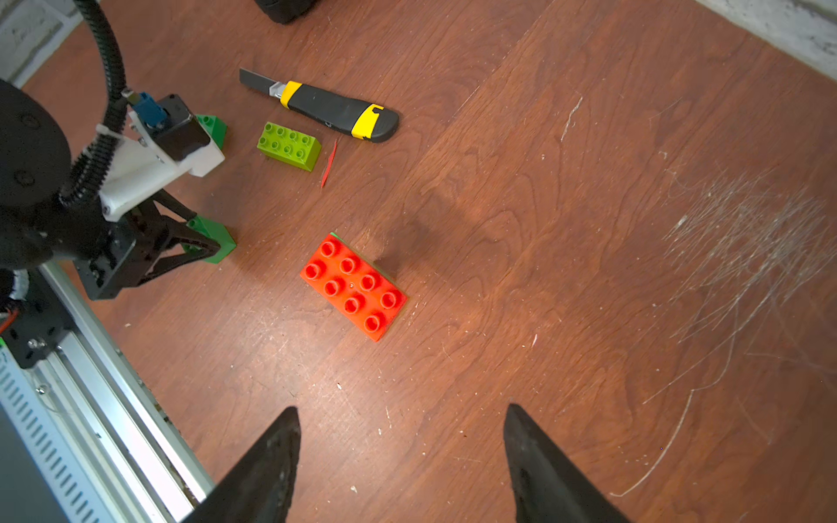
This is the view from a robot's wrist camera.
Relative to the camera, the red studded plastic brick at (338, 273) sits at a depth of 7 inches.
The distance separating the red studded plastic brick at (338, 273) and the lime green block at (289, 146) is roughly 8 inches.
